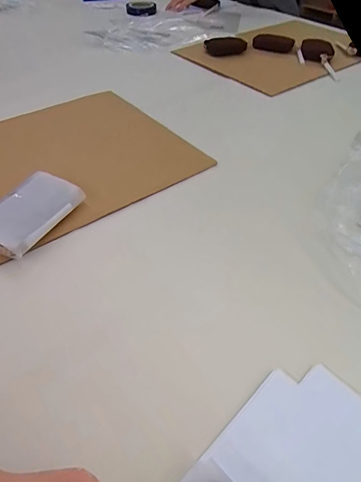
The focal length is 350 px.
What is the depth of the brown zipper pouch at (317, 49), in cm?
97.6
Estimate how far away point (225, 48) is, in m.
0.97
